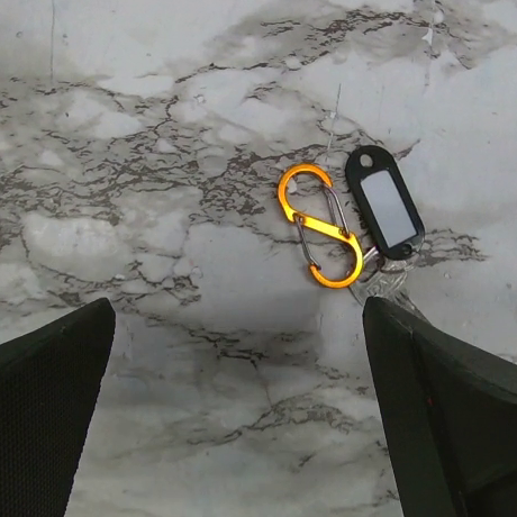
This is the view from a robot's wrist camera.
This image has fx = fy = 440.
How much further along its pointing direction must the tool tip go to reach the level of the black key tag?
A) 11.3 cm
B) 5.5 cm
B)

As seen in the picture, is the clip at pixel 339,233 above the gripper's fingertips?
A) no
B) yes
B)

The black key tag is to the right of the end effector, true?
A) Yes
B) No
A)

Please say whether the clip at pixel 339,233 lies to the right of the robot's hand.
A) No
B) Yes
B)

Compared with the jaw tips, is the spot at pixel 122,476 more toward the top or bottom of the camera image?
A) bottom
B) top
A)

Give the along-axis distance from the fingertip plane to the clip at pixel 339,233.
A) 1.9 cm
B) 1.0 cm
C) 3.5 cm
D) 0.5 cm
C)

